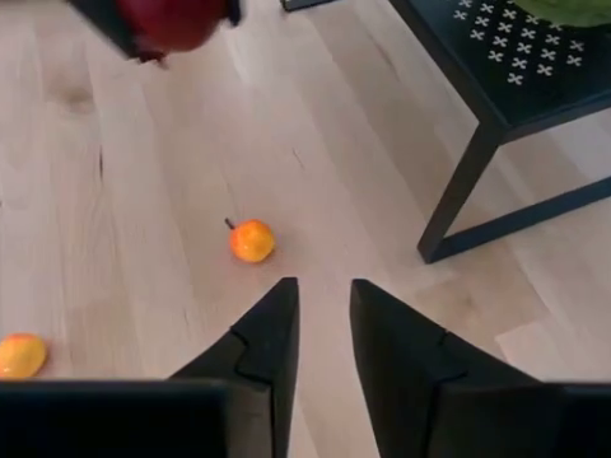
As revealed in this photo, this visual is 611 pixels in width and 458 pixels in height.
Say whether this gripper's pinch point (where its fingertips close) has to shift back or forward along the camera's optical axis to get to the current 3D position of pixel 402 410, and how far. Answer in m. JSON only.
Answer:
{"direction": "back", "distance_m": 0.037}

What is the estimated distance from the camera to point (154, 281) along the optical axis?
307 mm

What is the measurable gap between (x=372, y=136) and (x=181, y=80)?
0.637 ft

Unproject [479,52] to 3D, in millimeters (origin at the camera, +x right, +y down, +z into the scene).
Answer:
(83, -84, 200)

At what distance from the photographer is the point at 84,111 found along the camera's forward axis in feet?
1.26

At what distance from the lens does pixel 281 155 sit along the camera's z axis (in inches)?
14.16

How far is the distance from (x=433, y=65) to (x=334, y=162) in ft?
0.50

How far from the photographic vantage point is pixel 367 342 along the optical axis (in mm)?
92

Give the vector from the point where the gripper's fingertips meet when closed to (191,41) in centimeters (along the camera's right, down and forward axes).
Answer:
(-5.2, -9.4, 5.5)

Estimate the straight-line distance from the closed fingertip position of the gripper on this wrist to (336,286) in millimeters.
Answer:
199

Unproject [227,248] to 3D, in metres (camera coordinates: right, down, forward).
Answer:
(-0.061, 0.015, 0.320)

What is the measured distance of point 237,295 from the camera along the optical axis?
0.994 ft

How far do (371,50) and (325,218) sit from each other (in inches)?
7.81

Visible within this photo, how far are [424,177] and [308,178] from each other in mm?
97

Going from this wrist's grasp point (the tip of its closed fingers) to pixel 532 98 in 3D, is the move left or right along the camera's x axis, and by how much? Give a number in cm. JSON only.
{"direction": "right", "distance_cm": 9.5}

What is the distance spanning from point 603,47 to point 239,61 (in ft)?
1.01

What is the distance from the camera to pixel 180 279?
0.31m

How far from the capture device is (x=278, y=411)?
0.07 metres

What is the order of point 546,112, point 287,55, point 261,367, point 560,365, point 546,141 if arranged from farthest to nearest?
point 287,55 > point 546,141 > point 560,365 > point 546,112 > point 261,367

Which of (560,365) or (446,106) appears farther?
(446,106)

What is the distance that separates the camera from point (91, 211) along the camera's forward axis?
334 mm

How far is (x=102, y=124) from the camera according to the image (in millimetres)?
376

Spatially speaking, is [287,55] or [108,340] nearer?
[108,340]

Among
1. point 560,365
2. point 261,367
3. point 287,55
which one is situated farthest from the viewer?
point 287,55

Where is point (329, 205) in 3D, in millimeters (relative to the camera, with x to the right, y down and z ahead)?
(19, -19, 337)

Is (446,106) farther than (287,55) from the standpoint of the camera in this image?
No

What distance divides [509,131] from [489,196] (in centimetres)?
17.2
